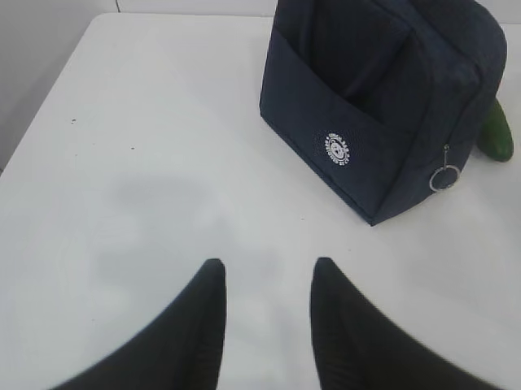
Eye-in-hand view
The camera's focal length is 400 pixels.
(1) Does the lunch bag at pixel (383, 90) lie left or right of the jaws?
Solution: right
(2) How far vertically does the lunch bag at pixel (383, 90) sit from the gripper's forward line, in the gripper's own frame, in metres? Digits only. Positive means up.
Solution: 0.025
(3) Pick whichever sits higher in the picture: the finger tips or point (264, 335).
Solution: the finger tips
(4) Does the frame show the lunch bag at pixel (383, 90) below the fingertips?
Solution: no
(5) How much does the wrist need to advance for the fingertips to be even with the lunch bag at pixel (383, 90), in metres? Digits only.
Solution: 0.230
